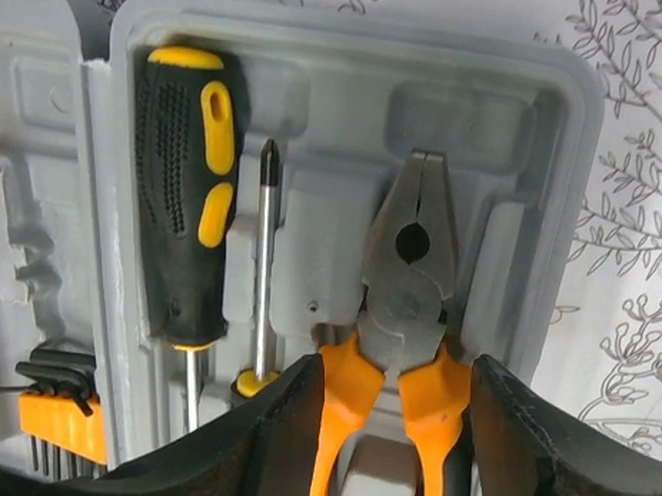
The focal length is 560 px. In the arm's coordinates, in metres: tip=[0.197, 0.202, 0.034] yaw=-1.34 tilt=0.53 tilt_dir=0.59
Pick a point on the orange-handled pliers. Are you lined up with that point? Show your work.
Orange-handled pliers: pixel (411, 250)
Spot straight below the gripper: (398, 359)
Error right in the picture ≈ 0.002 m
Error up in the picture ≈ 0.030 m
Picture right, in the arm's axes = (cos(yaw), sin(yaw)) = (cos(-1.34), sin(-1.34)) = (0.229, -0.973)
Picture up, in the arm's axes = (-sin(yaw), cos(yaw)) = (0.973, 0.229)
Move = error right · picture right + error up · picture up = 0.002 · (0.229, -0.973) + 0.030 · (0.973, 0.229) = (0.030, 0.005) m
Target = tip + move = (0.197, 0.202) + (0.030, 0.005) = (0.227, 0.207) m
Distance to move = √(0.030² + 0.005²) = 0.030 m
Lined up (within 0.02 m)? 0.030 ≥ 0.02, so no
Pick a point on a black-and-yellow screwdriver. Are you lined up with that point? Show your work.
Black-and-yellow screwdriver: pixel (188, 126)
Spot straight below the gripper: (398, 359)
Error right in the picture ≈ -0.053 m
Error up in the picture ≈ 0.061 m
Picture right, in the arm's axes = (cos(yaw), sin(yaw)) = (cos(-1.34), sin(-1.34)) = (0.229, -0.973)
Picture up, in the arm's axes = (-sin(yaw), cos(yaw)) = (0.973, 0.229)
Move = error right · picture right + error up · picture up = -0.053 · (0.229, -0.973) + 0.061 · (0.973, 0.229) = (0.047, 0.066) m
Target = tip + move = (0.197, 0.202) + (0.047, 0.066) = (0.244, 0.268) m
Distance to move = √(0.047² + 0.066²) = 0.081 m
Lined up (within 0.02 m)? 0.081 ≥ 0.02, so no
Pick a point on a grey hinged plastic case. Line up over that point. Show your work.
Grey hinged plastic case: pixel (39, 262)
Spot straight below the gripper: (398, 359)
Error right in the picture ≈ -0.124 m
Error up in the picture ≈ 0.016 m
Picture right, in the arm's axes = (cos(yaw), sin(yaw)) = (cos(-1.34), sin(-1.34)) = (0.229, -0.973)
Picture up, in the arm's axes = (-sin(yaw), cos(yaw)) = (0.973, 0.229)
Move = error right · picture right + error up · picture up = -0.124 · (0.229, -0.973) + 0.016 · (0.973, 0.229) = (-0.013, 0.124) m
Target = tip + move = (0.197, 0.202) + (-0.013, 0.124) = (0.184, 0.326) m
Distance to move = √((-0.013)² + 0.124²) = 0.125 m
Lined up to begin with (within 0.02 m)? 0.125 ≥ 0.02, so no
